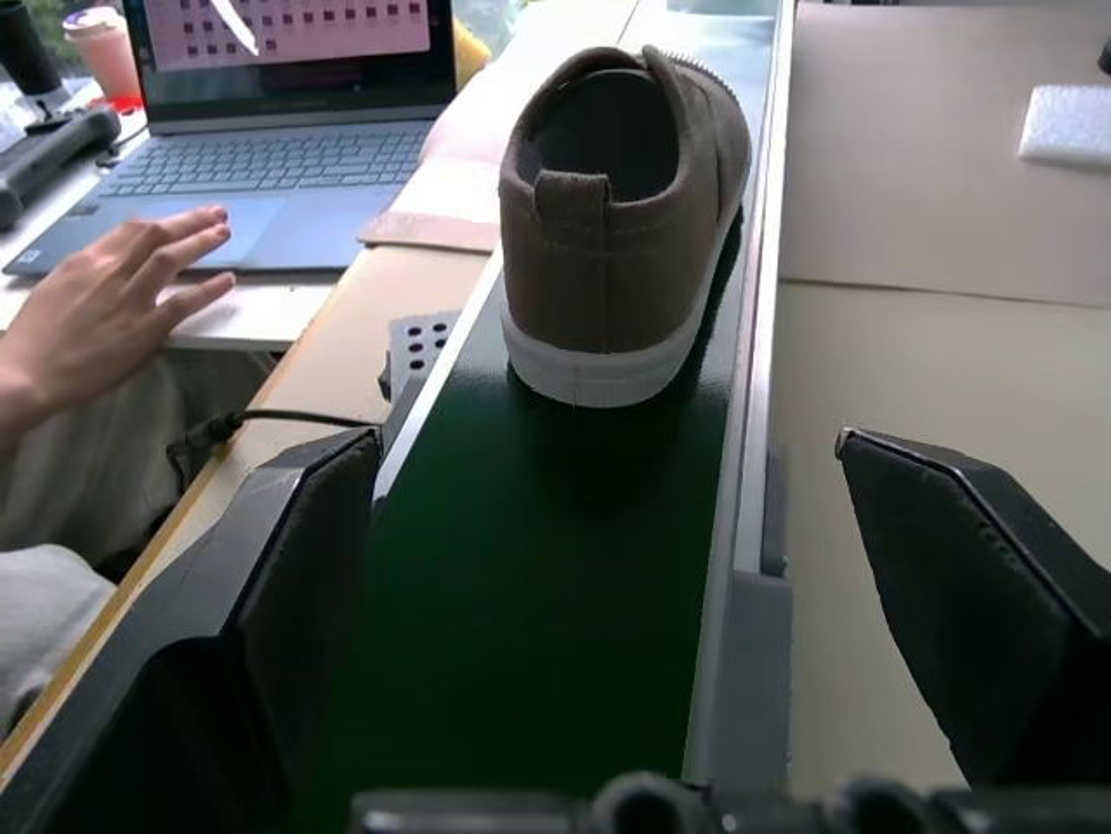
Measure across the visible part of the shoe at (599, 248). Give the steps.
Actual size ≈ 8.3 cm
Endpoints: (551, 396), (664, 55)
Apparent size = √((664 − 551)² + (396 − 55)²) = 359 px
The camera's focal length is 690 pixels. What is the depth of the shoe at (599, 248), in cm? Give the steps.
Distance from the camera = focal length × actual size / apparent size = 690 × 8.3 / 359 = 16.0 cm
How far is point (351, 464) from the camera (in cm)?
9.1
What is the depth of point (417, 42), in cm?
53.3
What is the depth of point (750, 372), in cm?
17.7
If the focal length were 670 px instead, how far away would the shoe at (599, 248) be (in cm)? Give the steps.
Distance from the camera = focal length × actual size / apparent size = 670 × 8.3 / 359 = 15.5 cm
